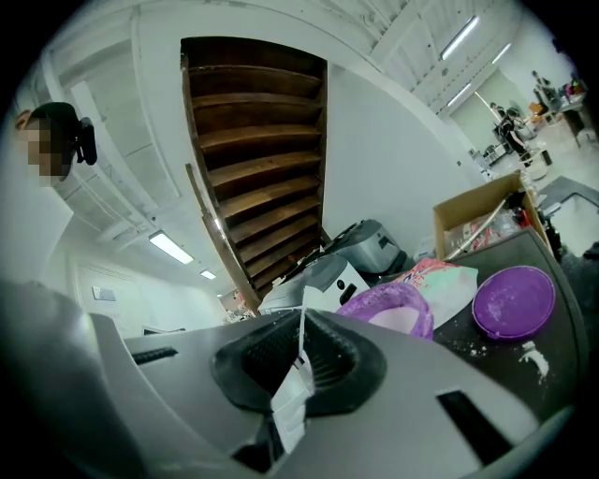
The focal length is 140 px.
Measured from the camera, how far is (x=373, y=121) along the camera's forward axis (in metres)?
0.93

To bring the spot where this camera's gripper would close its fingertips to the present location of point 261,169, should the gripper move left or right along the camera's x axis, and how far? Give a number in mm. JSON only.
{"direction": "left", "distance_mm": 339}

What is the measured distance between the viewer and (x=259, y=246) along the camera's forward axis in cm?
153.1

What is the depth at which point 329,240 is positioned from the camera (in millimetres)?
2113

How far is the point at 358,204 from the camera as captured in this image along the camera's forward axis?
1.44 m

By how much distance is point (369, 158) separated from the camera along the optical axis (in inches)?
44.61

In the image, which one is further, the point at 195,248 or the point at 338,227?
the point at 195,248

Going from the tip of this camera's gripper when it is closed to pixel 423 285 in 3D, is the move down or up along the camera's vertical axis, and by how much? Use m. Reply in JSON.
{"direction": "down", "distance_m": 0.056}

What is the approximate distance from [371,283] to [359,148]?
3.987 feet

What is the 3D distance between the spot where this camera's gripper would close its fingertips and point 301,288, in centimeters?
54.2

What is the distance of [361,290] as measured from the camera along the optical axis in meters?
0.73

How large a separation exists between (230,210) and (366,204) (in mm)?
1301

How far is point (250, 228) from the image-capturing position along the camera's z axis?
4.379ft

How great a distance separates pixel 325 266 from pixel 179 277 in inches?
143.68

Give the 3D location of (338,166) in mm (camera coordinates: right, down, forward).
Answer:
(380, -784, 1405)

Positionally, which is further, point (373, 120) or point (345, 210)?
point (345, 210)

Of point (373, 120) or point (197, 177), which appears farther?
point (197, 177)

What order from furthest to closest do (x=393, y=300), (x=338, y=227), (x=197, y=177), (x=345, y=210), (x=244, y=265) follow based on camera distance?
1. (x=338, y=227)
2. (x=345, y=210)
3. (x=244, y=265)
4. (x=197, y=177)
5. (x=393, y=300)

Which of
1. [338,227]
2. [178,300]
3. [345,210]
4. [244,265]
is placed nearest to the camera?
[244,265]

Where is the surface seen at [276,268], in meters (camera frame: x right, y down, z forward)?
(-0.369, 0.398, 1.926)

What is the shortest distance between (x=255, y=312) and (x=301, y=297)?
1.20 m

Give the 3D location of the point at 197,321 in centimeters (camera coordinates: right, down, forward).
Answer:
(-216.1, 167.1, 224.1)

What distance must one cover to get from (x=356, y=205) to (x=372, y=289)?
139.5cm

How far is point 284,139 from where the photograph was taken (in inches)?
42.95

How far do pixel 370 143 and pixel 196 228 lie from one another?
2.72 m

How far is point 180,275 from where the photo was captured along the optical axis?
270.2 cm

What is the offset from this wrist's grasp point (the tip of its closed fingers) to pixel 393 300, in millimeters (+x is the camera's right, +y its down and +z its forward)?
(170, 58, 111)
